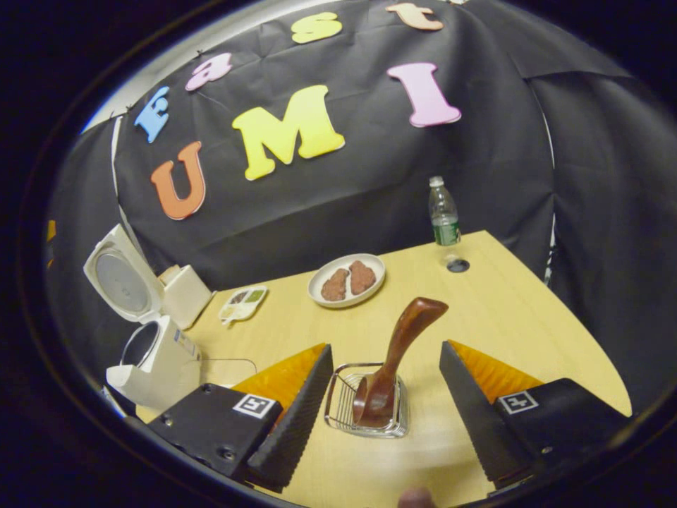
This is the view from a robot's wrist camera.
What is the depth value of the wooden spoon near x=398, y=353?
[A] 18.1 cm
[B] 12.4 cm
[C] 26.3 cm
[A] 18.1 cm
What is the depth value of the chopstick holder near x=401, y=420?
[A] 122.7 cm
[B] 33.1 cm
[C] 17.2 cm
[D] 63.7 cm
[C] 17.2 cm
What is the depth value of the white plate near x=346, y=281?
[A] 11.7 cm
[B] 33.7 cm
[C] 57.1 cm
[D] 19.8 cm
[C] 57.1 cm
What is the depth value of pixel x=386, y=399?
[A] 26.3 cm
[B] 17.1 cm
[B] 17.1 cm
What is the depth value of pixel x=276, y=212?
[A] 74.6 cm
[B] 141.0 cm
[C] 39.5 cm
[A] 74.6 cm
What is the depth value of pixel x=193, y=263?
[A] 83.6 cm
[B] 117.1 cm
[A] 83.6 cm
